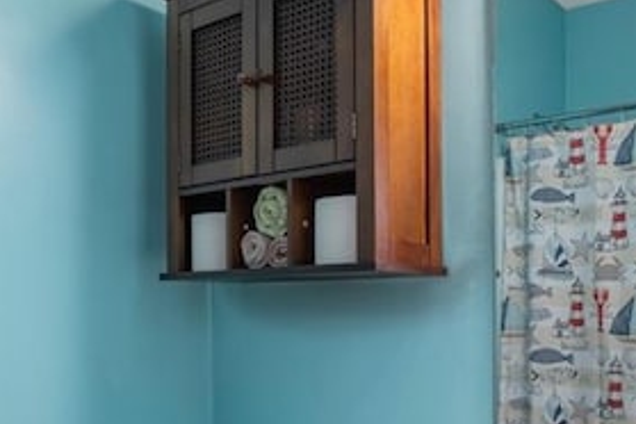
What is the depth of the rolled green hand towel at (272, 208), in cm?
123.5
